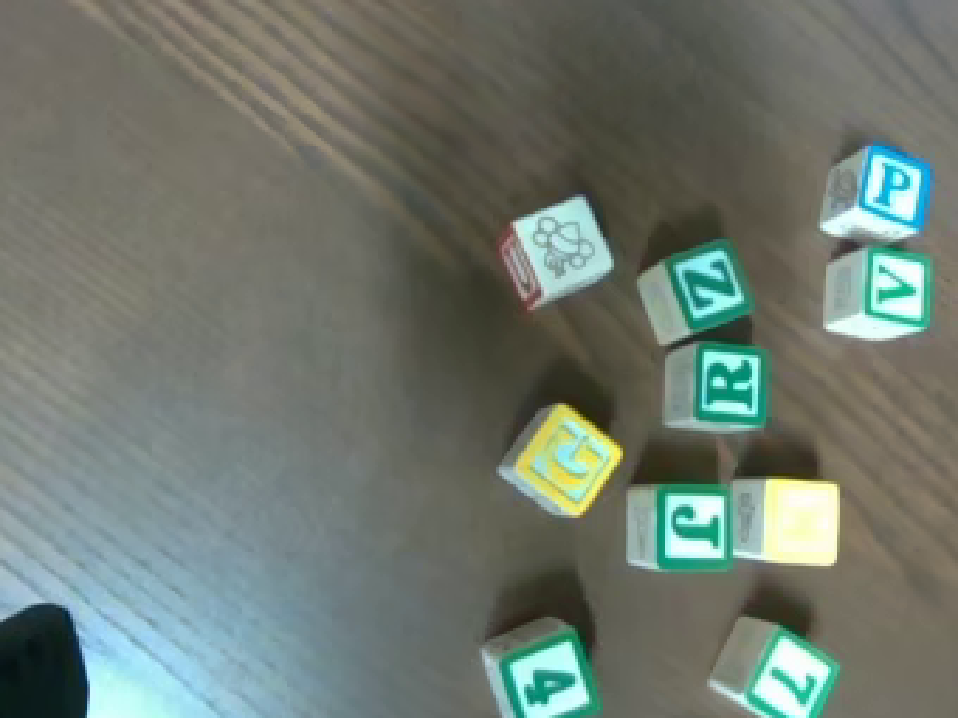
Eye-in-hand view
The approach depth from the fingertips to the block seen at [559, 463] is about 20 cm.
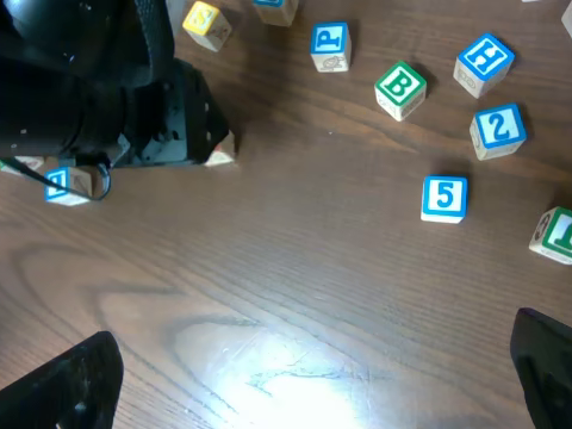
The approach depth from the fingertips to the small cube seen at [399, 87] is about 25 cm.
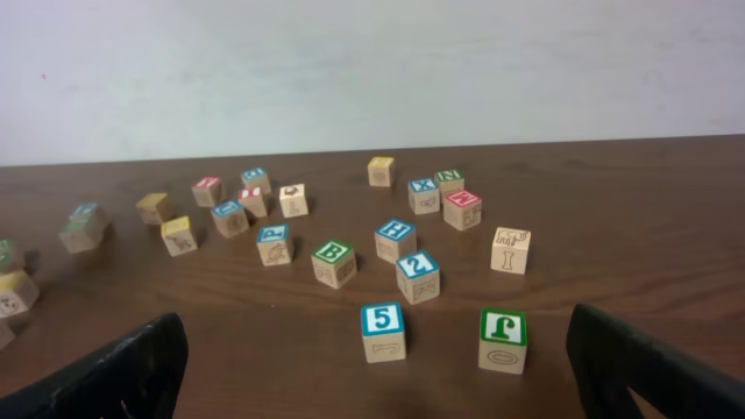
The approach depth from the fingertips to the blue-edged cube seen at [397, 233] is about 25 cm.
